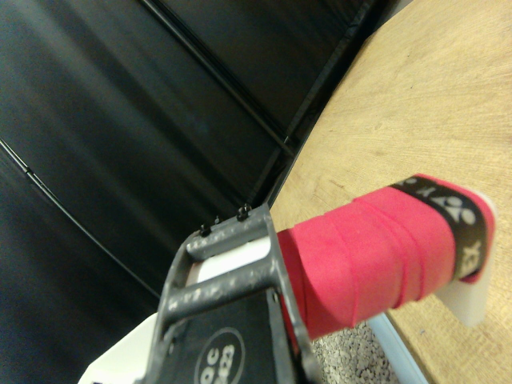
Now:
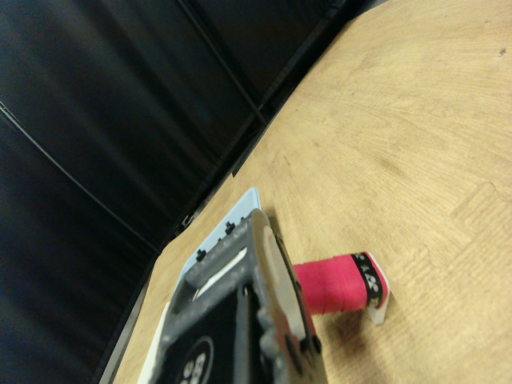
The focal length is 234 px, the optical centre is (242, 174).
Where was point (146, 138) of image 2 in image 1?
[164, 187]
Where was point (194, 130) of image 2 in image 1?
[216, 172]
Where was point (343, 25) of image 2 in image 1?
[364, 41]
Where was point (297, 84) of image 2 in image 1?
[324, 108]
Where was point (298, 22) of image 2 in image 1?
[314, 46]
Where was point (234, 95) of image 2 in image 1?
[256, 129]
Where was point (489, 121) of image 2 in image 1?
out of view
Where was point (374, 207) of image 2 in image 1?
out of view
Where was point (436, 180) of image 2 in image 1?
out of view
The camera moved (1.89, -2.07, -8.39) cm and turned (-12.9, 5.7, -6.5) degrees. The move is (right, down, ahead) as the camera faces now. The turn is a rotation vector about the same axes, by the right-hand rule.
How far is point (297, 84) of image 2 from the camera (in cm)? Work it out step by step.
In image 1: (324, 108)
Lens distortion: small
With the camera's turn undone = (324, 108) rotated by (12.9, -5.7, 6.5) degrees = (315, 59)
Shift in y = 59 - 84 = -25 px
Pixels from centre = 59 - 174 = -115 px
Depth = (focal length × move down - pixels from centre × move ahead) / shift = (234 × (-2.07) - (-115) × (-8.39)) / (-25) = (-484.38 - 964.85) / (-25) = -1449.23 / (-25) = 58.0 cm
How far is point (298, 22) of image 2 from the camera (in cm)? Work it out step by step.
In image 1: (314, 46)
Lens distortion: small
With the camera's turn undone = (314, 46) rotated by (12.9, -5.7, 6.5) degrees = (318, -18)
Shift in y = -18 - 22 = -40 px
Pixels from centre = -18 - 174 = -192 px
Depth = (focal length × move down - pixels from centre × move ahead) / shift = (234 × (-2.07) - (-192) × (-8.39)) / (-40) = (-484.38 - 1610.88) / (-40) = -2095.26 / (-40) = 52.4 cm
